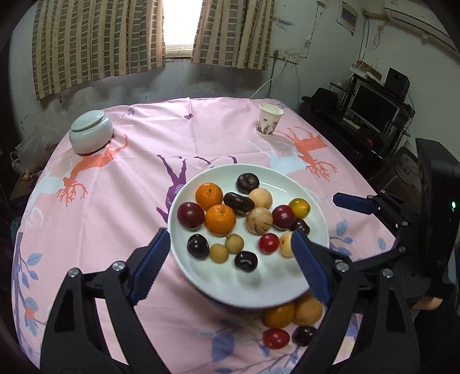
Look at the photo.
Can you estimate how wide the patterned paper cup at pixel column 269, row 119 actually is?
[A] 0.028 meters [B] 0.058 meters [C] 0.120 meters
[B]
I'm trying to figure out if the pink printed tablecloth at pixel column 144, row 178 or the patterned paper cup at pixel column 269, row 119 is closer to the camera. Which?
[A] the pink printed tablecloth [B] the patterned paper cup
[A]
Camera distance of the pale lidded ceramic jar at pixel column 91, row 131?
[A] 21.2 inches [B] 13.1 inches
[B]
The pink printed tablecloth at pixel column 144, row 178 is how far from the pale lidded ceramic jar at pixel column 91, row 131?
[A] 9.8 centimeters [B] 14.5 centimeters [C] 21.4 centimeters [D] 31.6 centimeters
[C]
